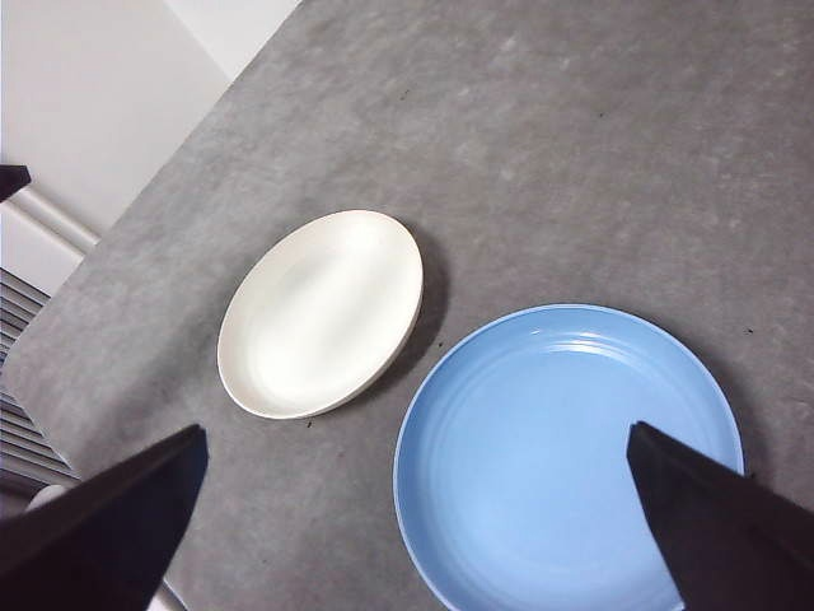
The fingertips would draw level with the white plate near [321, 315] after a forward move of 14.1 inches.
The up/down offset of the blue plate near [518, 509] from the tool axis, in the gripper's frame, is 6.6 inches down.
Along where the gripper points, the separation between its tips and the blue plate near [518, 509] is 6.7 inches.
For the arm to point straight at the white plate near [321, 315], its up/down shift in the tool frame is 4.6 inches down.
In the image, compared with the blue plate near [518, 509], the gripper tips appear higher.
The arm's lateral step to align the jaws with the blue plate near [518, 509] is 2.3 inches to the right.
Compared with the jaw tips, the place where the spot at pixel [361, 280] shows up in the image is higher.
